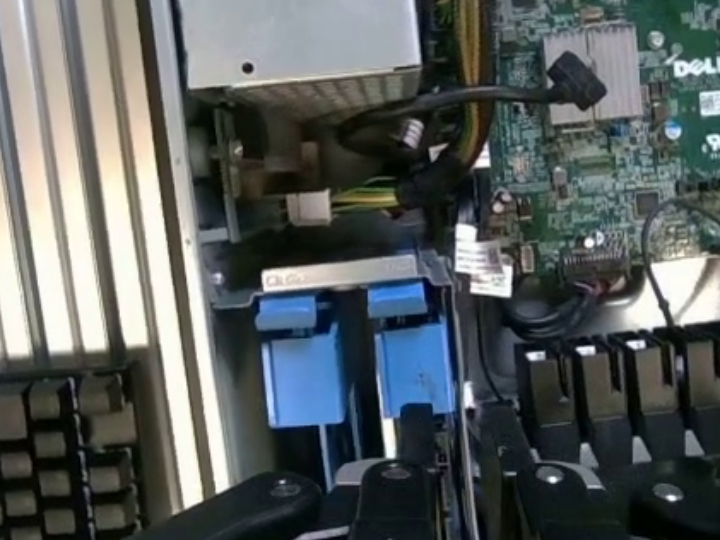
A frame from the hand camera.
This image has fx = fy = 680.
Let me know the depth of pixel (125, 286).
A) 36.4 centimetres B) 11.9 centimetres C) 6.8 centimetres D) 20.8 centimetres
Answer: A)
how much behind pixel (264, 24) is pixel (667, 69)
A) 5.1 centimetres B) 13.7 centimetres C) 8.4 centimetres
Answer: B)
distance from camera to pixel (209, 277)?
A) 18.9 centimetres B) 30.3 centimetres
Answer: A)
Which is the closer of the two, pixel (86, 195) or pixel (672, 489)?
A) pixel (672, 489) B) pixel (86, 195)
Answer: A)
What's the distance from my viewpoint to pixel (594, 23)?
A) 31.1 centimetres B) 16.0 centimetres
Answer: A)
